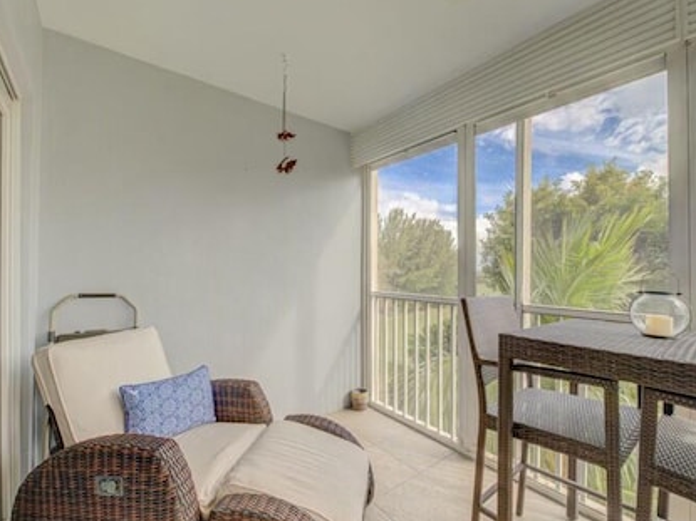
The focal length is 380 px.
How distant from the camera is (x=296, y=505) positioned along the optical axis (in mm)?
1364

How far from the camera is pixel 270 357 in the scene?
3.04 metres

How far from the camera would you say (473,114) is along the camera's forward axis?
2.50 m

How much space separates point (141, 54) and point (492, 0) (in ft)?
6.79

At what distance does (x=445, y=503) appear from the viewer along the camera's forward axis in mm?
2055

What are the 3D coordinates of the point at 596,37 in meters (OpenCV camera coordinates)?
(1.22, -1.08, 1.90)

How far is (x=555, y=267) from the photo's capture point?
2.16 meters

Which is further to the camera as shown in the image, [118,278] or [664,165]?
[118,278]

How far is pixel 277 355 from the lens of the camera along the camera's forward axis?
3071 millimetres

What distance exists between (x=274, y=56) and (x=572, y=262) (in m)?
2.14

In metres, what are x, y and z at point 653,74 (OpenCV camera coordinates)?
(1.42, -0.86, 1.80)

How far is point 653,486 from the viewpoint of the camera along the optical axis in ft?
3.57

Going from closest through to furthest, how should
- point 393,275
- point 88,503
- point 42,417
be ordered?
1. point 88,503
2. point 42,417
3. point 393,275

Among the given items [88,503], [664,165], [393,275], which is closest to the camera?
[88,503]

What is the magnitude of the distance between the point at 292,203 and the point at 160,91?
3.89ft

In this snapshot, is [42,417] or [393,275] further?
[393,275]

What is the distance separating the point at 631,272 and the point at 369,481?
167 cm

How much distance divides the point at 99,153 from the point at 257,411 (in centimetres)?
182

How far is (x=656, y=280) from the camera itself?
175 centimetres

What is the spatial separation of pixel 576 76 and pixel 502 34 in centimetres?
47

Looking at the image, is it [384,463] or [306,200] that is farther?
[306,200]

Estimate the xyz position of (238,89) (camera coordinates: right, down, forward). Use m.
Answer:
(-0.79, -1.24, 2.85)

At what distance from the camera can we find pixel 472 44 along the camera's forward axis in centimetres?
225
